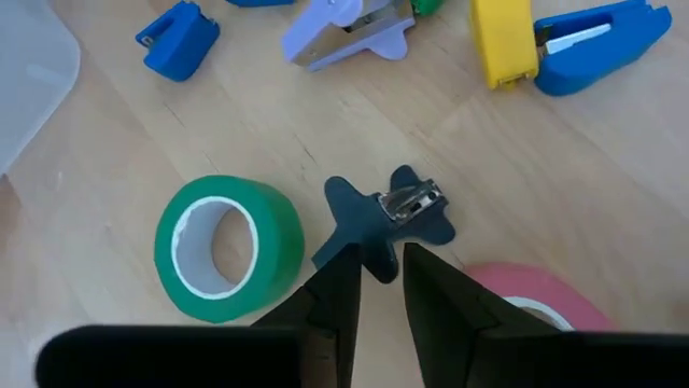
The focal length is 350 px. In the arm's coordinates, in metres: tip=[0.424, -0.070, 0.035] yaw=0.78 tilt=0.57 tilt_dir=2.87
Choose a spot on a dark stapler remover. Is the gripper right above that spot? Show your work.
Dark stapler remover: pixel (384, 219)
Where the gripper would land: (385, 257)
Offset right in the picture ≈ 0.001 m
Offset up in the picture ≈ 0.013 m
Picture right, in the arm's axes = (cos(yaw), sin(yaw)) = (cos(0.78), sin(0.78)) = (0.711, 0.703)
Picture up, in the arm's axes = (-sin(yaw), cos(yaw)) = (-0.703, 0.711)
Move = offset right * picture right + offset up * picture up = 0.001 * (0.711, 0.703) + 0.013 * (-0.703, 0.711) = (-0.008, 0.010) m
Target = tip + move = (0.424, -0.070) + (-0.008, 0.010) = (0.416, -0.060) m
Length of the move = sqrt((-0.008)^2 + 0.010^2) = 0.013 m
Lined up (within 0.02 m)? 0.013 < 0.02, so yes
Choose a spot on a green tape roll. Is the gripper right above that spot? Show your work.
Green tape roll: pixel (225, 247)
Where the gripper would land: (385, 257)
Offset right in the picture ≈ -0.085 m
Offset up in the picture ≈ 0.004 m
Picture right, in the arm's axes = (cos(yaw), sin(yaw)) = (cos(0.78), sin(0.78)) = (0.711, 0.703)
Picture up, in the arm's axes = (-sin(yaw), cos(yaw)) = (-0.703, 0.711)
Move = offset right * picture right + offset up * picture up = -0.085 * (0.711, 0.703) + 0.004 * (-0.703, 0.711) = (-0.063, -0.057) m
Target = tip + move = (0.424, -0.070) + (-0.063, -0.057) = (0.361, -0.127) m
Length of the move = sqrt((-0.063)^2 + (-0.057)^2) = 0.085 m
Lined up (within 0.02 m)? 0.085 >= 0.02, so no
